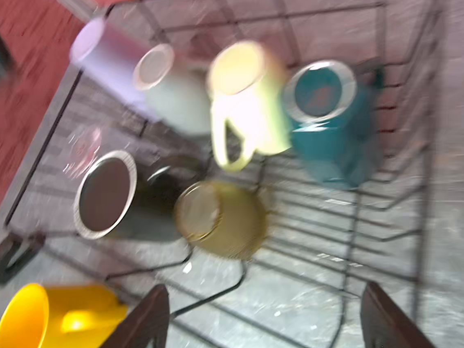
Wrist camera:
**If the photo were rotated 180 degrees, which side of the dark teal mug at [328, 118] would the grey mug at [169, 91] be on, left or right?**
right

**Does nudging the black mug at [106, 194] toward the left edge of the picture mean closing in on the dark teal mug at [328, 118] sideways?**
no

**Would telling the robot to swing its gripper leftward in the camera frame send it toward it or away from it, with respect to the grey mug at [169, 91]?**
toward it

**If the pale green mug at [246, 96] were nudged slightly to the right in the image, would the gap between it and the lilac handleless tumbler at [106, 58] in the photo shrink?**
no

**Does moving the lilac handleless tumbler at [106, 58] to the image centre require increasing its x-coordinate?**
yes

